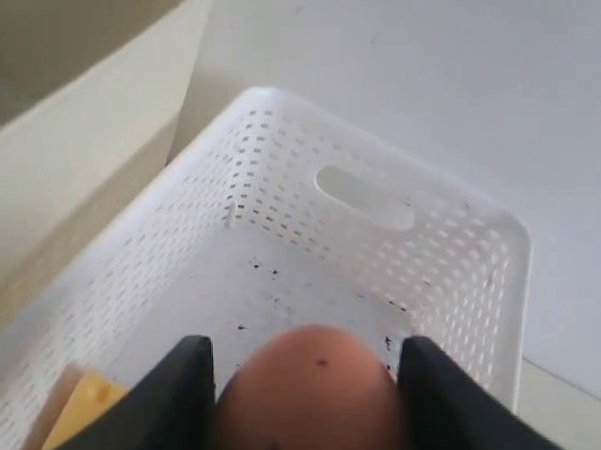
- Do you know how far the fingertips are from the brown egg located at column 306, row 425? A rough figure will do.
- 3cm
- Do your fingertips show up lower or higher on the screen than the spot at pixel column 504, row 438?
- higher
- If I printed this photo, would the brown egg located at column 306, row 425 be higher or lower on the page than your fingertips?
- lower
